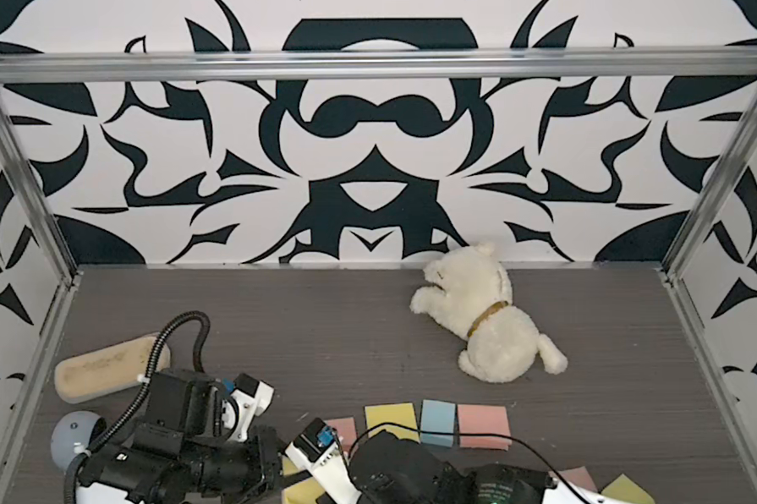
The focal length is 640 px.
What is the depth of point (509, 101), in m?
1.01
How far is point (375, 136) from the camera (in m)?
1.05
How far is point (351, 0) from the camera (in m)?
0.88
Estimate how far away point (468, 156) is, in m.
1.09
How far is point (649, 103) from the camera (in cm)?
101.6
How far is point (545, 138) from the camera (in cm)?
106.0
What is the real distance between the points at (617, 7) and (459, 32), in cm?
22.0
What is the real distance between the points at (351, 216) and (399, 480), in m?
0.72
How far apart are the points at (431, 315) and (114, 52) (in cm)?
63.5
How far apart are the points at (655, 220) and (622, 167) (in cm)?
14.5
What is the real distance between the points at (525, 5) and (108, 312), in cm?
86.7
